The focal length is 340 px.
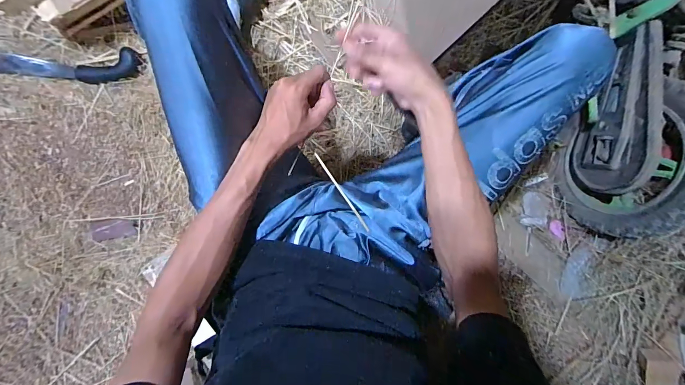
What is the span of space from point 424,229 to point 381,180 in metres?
0.093

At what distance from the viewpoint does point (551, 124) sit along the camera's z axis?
41.3cm

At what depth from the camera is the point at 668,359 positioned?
0.900 m

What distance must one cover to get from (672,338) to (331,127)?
1060 millimetres

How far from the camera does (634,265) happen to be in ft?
2.679

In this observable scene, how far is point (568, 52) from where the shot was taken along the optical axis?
1.311ft

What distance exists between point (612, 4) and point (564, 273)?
645mm

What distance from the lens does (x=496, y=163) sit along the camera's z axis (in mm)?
424

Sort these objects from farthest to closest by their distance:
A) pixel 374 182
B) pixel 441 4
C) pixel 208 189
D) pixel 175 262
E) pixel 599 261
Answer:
1. pixel 599 261
2. pixel 441 4
3. pixel 374 182
4. pixel 208 189
5. pixel 175 262

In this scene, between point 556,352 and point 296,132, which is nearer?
point 296,132

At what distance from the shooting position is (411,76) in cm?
38.0

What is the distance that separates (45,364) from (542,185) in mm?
1261

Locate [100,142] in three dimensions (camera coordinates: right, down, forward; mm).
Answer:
(-553, -114, 768)

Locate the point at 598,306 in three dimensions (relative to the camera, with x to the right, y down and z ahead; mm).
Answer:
(678, 303, 892)

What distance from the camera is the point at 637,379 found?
0.912 m

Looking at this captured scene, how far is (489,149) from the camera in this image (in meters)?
0.427

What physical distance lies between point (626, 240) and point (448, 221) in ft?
2.209

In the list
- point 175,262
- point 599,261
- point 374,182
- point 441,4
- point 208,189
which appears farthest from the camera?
point 599,261

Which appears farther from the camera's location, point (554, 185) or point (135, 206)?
point (554, 185)

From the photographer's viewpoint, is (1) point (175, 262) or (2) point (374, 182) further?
(2) point (374, 182)

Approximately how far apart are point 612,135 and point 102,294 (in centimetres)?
117.6

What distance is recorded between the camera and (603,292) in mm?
884

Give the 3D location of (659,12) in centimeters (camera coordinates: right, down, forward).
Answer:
(63.7, -36.2, 67.6)
